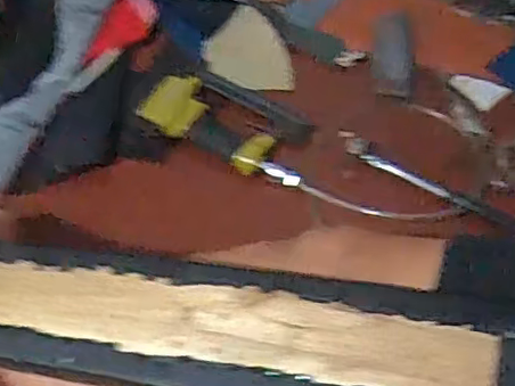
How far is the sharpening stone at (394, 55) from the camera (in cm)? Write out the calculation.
Opposite edges: (393, 12), (393, 97)
True span ≈ 12.1 cm
Span in pixels = 97 - 12 = 85 px
Focal length ≈ 650 px
Depth = focal length × true span / span in pixels = 650 × 12.1 / 85 = 92.5 cm
